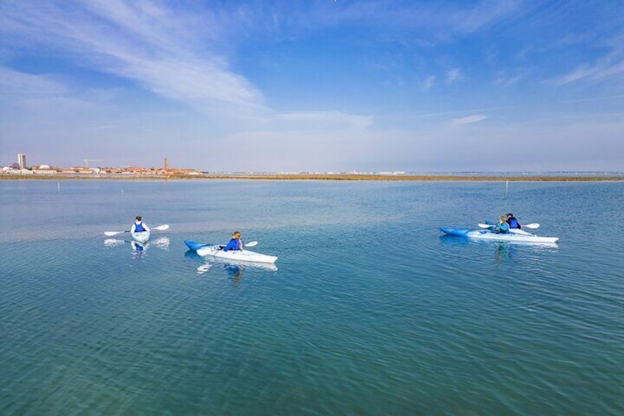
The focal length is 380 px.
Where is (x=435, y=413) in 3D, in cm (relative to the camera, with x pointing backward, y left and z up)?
(-834, -274, -454)

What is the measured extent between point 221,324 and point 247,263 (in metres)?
8.36

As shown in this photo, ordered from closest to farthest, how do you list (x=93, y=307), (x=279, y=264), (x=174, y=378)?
(x=174, y=378)
(x=93, y=307)
(x=279, y=264)

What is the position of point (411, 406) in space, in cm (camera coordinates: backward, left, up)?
(-861, -228, -454)

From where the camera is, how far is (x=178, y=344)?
38.1 feet

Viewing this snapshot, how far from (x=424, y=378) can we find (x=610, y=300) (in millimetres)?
10314

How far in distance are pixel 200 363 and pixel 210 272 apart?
32.0 feet

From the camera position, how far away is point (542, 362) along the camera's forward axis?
10.4m

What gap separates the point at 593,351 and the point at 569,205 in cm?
5027

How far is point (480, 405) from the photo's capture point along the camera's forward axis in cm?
859

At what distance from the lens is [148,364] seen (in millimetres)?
10414

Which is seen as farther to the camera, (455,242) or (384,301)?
(455,242)

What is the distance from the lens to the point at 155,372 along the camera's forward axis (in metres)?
10.0

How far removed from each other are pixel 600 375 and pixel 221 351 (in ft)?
33.6

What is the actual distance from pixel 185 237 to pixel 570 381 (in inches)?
1033

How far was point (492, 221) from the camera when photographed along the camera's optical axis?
3850cm

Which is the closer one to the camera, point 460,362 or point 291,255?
point 460,362

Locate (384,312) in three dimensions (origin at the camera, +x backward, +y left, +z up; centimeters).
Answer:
(-1405, -270, -389)

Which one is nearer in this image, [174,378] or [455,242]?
[174,378]

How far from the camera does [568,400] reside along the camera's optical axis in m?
8.74

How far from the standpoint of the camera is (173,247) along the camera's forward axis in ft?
86.3

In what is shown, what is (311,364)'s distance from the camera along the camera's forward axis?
10453 mm

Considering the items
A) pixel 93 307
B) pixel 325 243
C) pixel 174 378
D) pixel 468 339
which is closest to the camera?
pixel 174 378
